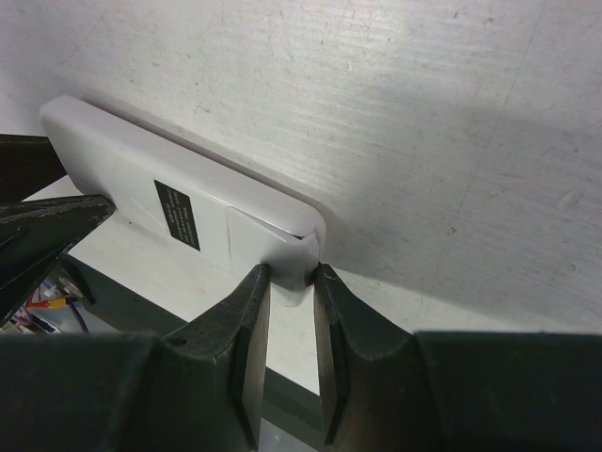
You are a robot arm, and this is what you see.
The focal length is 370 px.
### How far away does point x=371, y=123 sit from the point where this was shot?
10 cm

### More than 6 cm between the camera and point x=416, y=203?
Yes

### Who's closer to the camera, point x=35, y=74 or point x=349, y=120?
Point x=349, y=120

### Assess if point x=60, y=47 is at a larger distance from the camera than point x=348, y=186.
Yes

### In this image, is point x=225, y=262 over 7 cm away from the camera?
Yes

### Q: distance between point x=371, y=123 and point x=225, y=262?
9 cm

